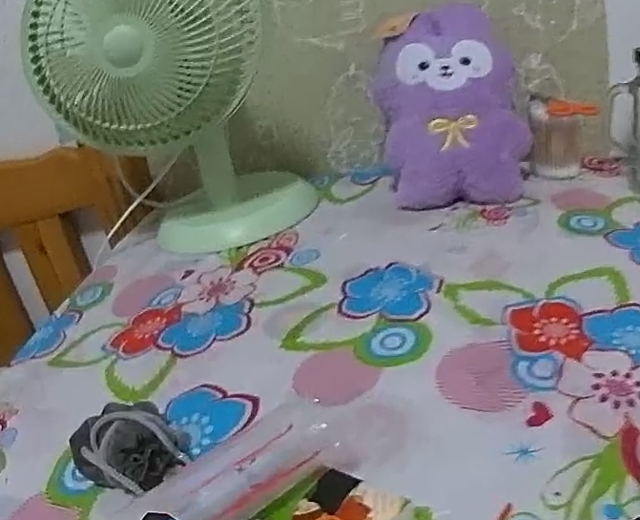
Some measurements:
Q1. Find the depth of the spot at pixel [264, 237].
A. 859 millimetres
B. 557 millimetres
A1. B. 557 millimetres

Q2. Say whether the spot at pixel [385, 342] sits closer to the lens than the spot at pixel [188, 295] does.
A. Yes
B. No
A2. A. Yes

Q3. Is the spot at pixel [579, 84] farther from the camera than the spot at pixel [455, 341], or is it the other way around?
A. the spot at pixel [455, 341]
B. the spot at pixel [579, 84]
A3. B. the spot at pixel [579, 84]

Q4. Can you tell how far the spot at pixel [326, 343] is from the camera?
A. 883 millimetres
B. 375 millimetres
C. 244 millimetres
D. 575 millimetres
A4. B. 375 millimetres

Q5. Depth of the spot at pixel [545, 81] from the viewer?
A. 1299 millimetres
B. 602 millimetres
C. 6049 millimetres
D. 2803 millimetres
A5. B. 602 millimetres

